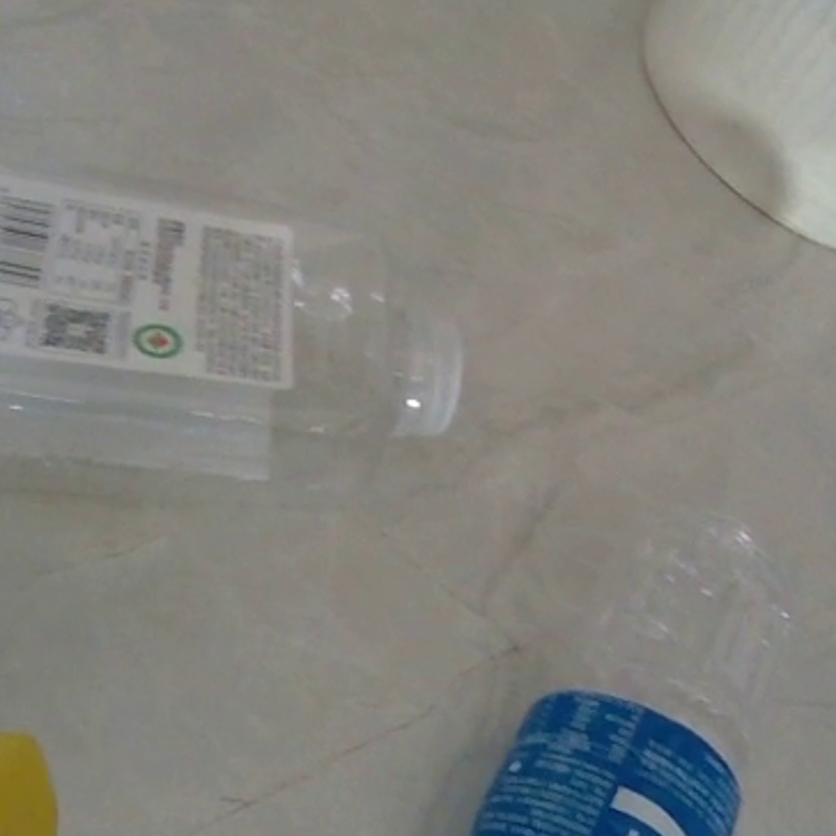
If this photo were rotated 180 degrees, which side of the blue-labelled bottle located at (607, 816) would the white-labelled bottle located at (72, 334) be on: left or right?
right
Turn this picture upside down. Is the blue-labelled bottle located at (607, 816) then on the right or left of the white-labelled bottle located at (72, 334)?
left
